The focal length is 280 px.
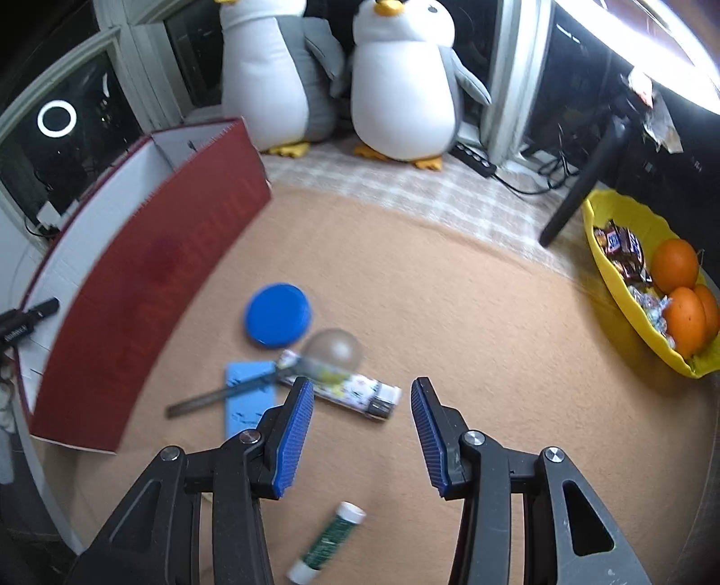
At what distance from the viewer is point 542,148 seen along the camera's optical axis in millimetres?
250

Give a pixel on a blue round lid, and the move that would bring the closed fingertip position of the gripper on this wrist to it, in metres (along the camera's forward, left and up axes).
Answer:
(278,315), offset (0.065, 0.062, 0.034)

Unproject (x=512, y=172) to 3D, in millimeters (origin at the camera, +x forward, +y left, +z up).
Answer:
(276, -187, 174)

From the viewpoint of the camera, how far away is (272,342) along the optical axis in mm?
187

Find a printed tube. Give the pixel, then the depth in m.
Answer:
(356, 392), 0.170 m

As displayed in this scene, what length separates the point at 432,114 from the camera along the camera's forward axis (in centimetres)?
21.8

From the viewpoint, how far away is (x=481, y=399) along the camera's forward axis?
0.561ft

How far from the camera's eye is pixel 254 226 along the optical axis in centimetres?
25.4

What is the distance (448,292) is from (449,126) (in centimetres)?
18.2

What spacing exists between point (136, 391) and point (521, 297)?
0.34 meters

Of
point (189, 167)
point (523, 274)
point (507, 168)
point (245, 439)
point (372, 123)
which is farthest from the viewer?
point (507, 168)

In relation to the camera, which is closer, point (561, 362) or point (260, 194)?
point (561, 362)

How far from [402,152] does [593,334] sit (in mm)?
266

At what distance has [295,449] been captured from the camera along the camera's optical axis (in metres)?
0.08

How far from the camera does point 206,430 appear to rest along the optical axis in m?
0.17

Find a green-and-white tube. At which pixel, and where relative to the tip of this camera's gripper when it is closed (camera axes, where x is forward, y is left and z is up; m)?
(329,542), offset (-0.006, 0.021, -0.101)

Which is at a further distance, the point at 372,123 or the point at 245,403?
the point at 372,123

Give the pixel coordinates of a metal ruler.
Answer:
(221, 394)

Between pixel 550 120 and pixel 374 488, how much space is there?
412mm

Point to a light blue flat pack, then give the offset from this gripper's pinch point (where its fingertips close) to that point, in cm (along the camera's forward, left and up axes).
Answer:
(250, 405), offset (4.3, 7.8, -2.7)

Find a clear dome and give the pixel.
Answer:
(335, 349)

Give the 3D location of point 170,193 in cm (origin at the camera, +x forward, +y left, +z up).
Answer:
(15.3, 14.0, 8.7)

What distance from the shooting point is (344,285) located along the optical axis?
216 mm
